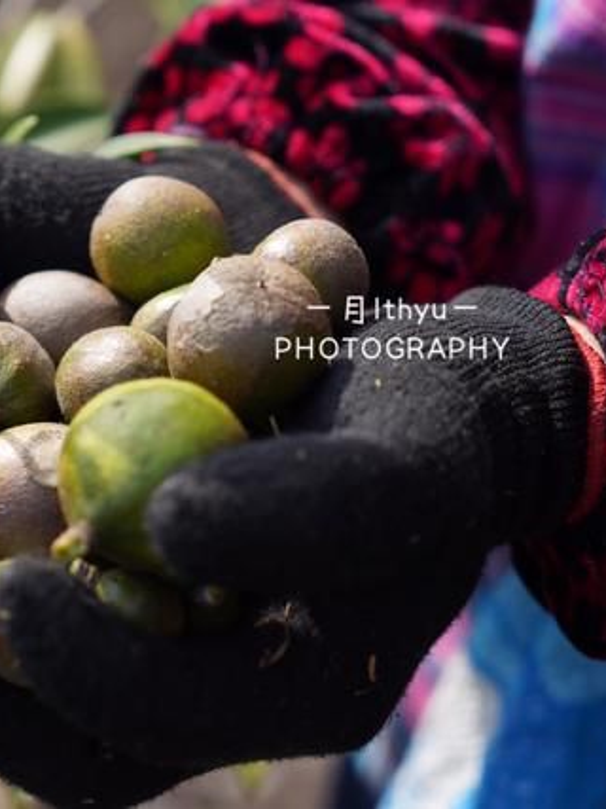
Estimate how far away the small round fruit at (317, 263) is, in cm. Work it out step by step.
Edges: (268, 234), (362, 317)
Physical size: about 2.8 cm
Size in pixels = sqrt((362 - 268)^2 + (317 - 234)^2) = 125 px
Focal length: about 2190 px
Depth = focal length * physical size / size in pixels = 2190 * 2.8 / 125 = 49.1 cm
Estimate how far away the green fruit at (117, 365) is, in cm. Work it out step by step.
Edges: (55, 395), (164, 345)
Physical size: about 2.6 cm
Size in pixels = sqrt((164 - 55)^2 + (395 - 345)^2) = 120 px
Depth = focal length * physical size / size in pixels = 2190 * 2.6 / 120 = 47.5 cm
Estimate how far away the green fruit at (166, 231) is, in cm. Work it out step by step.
Edges: (88, 240), (227, 240)
Physical size: about 3.3 cm
Size in pixels = 227 - 88 = 139 px
Depth = focal length * physical size / size in pixels = 2190 * 3.3 / 139 = 52.0 cm
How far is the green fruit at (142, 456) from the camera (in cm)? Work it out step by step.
Edges: (153, 377), (153, 573)
Physical size: about 4.0 cm
Size in pixels = 573 - 377 = 196 px
Depth = focal length * physical size / size in pixels = 2190 * 4.0 / 196 = 44.7 cm
